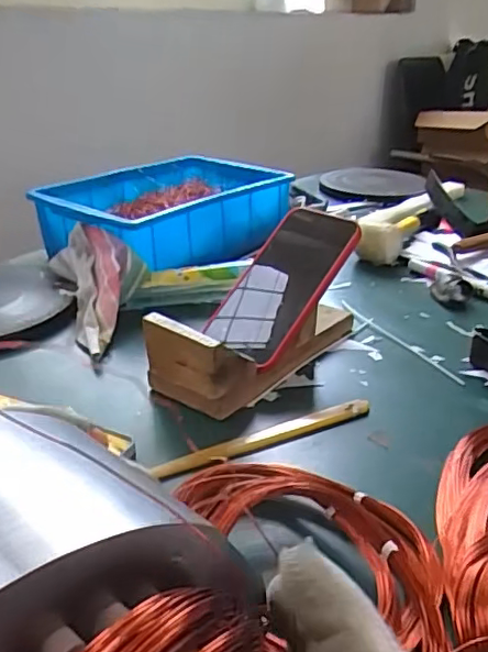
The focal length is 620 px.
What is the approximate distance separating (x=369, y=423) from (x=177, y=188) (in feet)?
1.564

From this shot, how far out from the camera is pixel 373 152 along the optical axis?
2056 millimetres

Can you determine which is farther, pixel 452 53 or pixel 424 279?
pixel 452 53

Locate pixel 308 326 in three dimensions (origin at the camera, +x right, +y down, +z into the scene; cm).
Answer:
(5.9, 0.0, 56.4)

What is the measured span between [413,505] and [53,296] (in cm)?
43.3

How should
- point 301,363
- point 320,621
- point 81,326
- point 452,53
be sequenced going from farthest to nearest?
point 452,53, point 81,326, point 301,363, point 320,621

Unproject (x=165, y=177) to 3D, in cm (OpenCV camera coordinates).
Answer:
(-10.8, -20.6, 88.4)

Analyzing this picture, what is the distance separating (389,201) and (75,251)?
0.528 m

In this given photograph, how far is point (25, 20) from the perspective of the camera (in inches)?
47.84

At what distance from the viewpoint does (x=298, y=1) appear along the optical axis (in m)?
1.709

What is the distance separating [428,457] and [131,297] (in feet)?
1.172

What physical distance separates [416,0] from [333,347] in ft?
5.132

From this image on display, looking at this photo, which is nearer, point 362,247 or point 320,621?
point 320,621

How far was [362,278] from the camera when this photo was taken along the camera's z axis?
74.6 cm

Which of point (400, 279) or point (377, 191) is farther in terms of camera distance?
point (377, 191)

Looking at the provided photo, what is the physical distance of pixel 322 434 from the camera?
47.0 cm

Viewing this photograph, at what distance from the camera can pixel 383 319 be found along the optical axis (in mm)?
648

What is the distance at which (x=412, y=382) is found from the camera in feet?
1.769

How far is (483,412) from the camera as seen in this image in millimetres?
490

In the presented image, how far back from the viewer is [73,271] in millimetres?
694

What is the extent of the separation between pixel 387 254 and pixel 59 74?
0.912 meters

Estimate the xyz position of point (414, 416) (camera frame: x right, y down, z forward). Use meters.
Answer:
(0.138, 0.073, 0.489)

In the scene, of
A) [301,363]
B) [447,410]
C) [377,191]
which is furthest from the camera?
[377,191]
